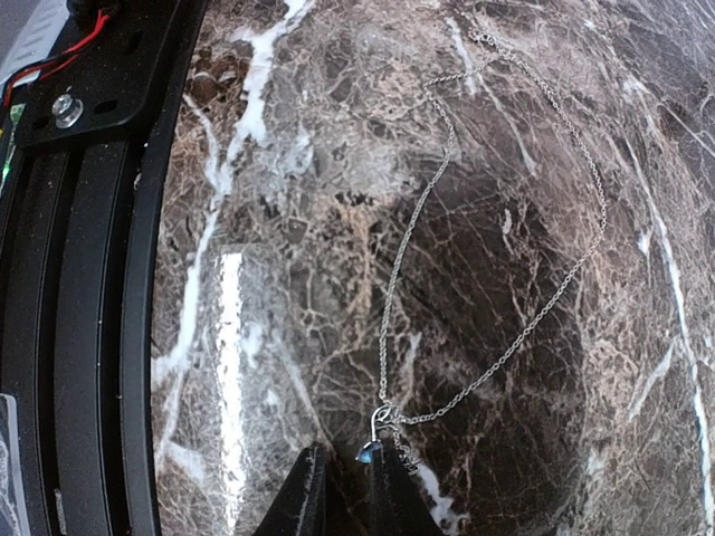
Can you tell if the spot at (153, 364) is closer to the camera than the spot at (392, 61)? Reply YES or NO. -> YES.
Give me the range from the camera to the spot at (654, 370). In inches, please. -> 4.0
What's the depth of the black edge rail located at (67, 280) in this frame, in inches? -> 4.2
For this image, determine the depth of the spot at (101, 242). In inches, please. -> 4.3
Depth estimate for the spot at (611, 459), please. In inches, please. -> 3.8
For the log: distance between the spot at (611, 459) and the black edge rail located at (67, 280), in inches? -> 7.6
Say the depth of the spot at (266, 156). In inches, please. -> 4.7
